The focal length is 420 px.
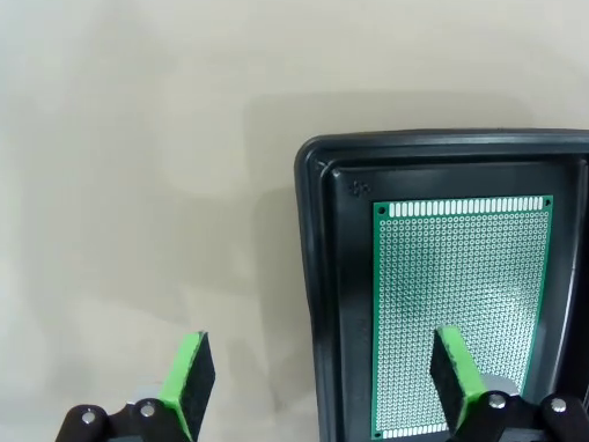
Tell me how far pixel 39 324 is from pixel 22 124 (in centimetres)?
9.8

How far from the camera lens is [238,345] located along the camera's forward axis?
177mm

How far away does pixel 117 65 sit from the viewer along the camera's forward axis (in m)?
0.15

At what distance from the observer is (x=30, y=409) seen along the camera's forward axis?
0.20 m

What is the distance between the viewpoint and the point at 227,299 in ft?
0.56

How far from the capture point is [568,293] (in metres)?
0.17

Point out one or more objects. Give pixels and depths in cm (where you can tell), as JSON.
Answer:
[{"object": "green board", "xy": [459, 314], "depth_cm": 16.9}, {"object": "black tray", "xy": [333, 274]}]

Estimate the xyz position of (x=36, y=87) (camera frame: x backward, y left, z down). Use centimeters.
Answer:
(-15.2, 11.4, -5.7)

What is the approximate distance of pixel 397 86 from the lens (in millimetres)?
148

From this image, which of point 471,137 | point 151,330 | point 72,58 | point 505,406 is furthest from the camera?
point 151,330

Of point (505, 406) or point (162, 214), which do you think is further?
point (162, 214)

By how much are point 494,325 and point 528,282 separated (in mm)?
25

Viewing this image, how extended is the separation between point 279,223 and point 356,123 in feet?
0.16

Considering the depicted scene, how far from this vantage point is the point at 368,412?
18.3 centimetres

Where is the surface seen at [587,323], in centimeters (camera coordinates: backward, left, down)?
(-15.4, -13.3, 4.8)

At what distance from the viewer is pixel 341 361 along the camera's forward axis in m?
0.17

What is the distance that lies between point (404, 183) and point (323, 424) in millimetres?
98

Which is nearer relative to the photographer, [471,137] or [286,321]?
[471,137]
